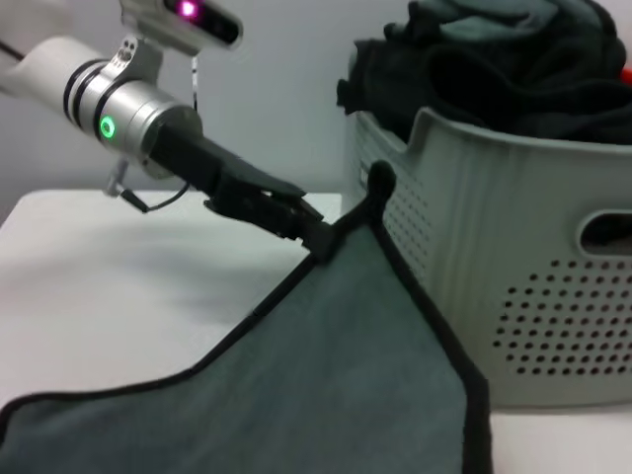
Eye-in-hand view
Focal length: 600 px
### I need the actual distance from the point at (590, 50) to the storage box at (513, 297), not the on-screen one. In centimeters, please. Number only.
25.9

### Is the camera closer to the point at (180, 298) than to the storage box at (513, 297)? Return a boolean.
False

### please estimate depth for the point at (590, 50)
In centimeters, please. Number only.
49.8

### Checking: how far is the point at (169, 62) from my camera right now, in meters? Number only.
0.644

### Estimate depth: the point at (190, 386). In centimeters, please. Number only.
39.0

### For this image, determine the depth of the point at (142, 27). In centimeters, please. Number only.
42.1

